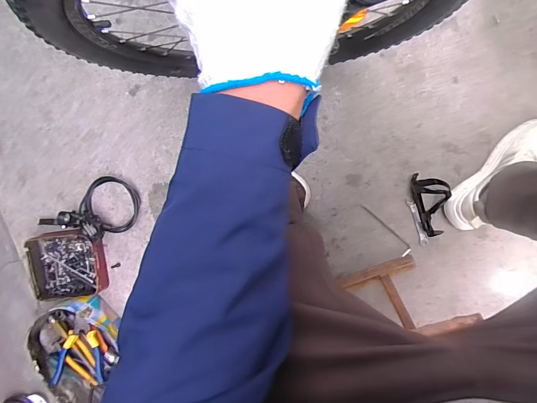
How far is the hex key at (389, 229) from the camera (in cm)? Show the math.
Opposite edges: (362, 204), (405, 257)
True size ~ 16.0 cm
Size in pixels = sqrt((405 - 362)**2 + (257 - 204)**2) = 68 px
Focal length ~ 330 px
Distance from the camera = focal length * true size / size in pixels = 330 * 16.0 / 68 = 77.6 cm
